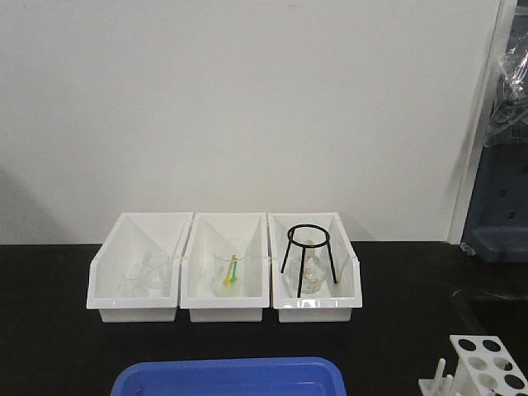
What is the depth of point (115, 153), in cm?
89.4
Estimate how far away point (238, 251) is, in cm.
91.0
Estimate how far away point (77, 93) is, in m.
0.84
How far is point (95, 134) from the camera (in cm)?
88.0
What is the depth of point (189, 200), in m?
0.94
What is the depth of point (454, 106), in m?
0.86
